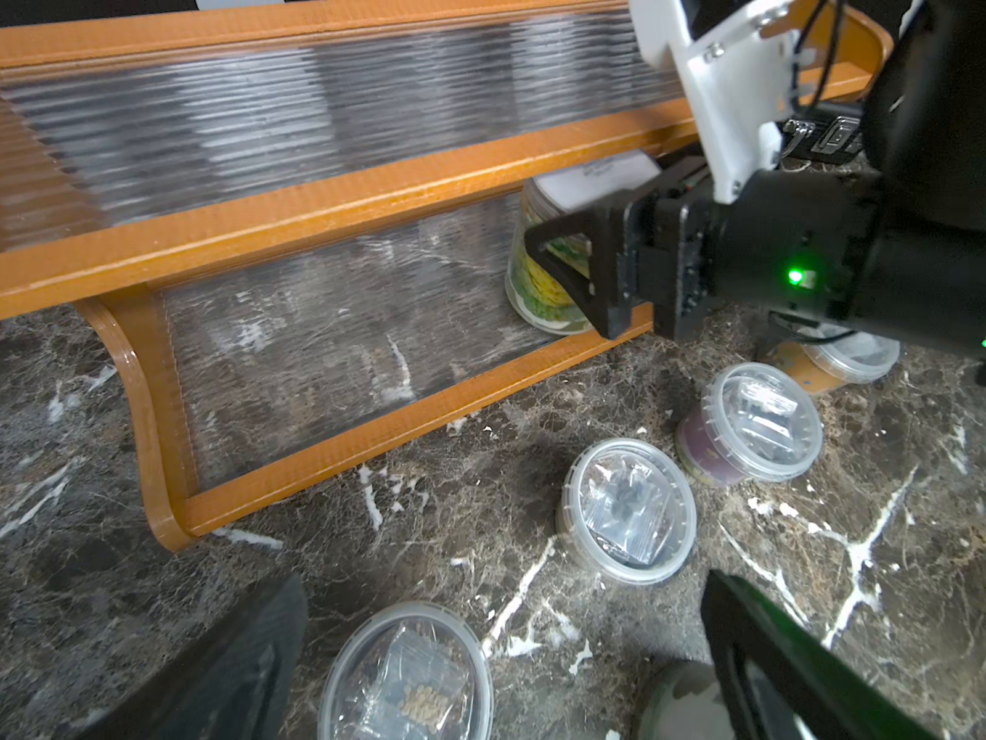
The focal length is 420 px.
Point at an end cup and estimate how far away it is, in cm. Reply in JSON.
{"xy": [408, 674], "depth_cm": 17.4}
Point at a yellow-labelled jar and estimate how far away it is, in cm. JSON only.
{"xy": [539, 301], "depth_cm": 30.5}
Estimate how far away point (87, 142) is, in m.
0.164
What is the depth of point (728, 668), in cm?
8.8
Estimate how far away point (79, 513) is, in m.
0.237
